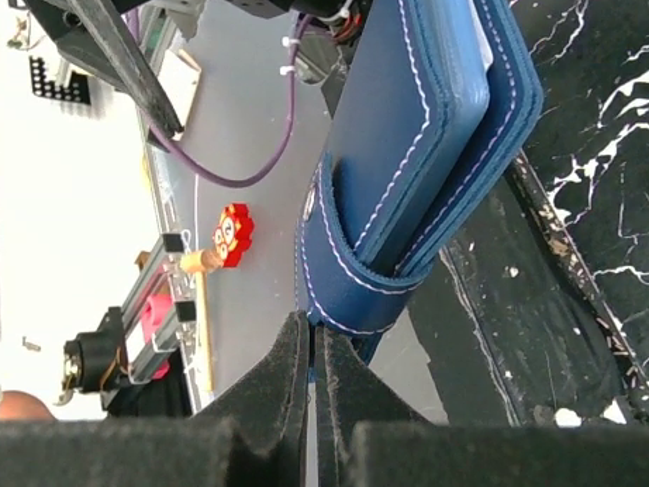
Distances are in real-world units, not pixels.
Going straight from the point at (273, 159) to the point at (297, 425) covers 0.479 m.
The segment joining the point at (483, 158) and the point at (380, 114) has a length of 0.022 m.
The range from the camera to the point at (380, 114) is 0.104 m.
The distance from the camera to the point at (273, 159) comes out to 0.538 m.
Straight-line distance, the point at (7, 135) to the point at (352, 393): 2.706 m.
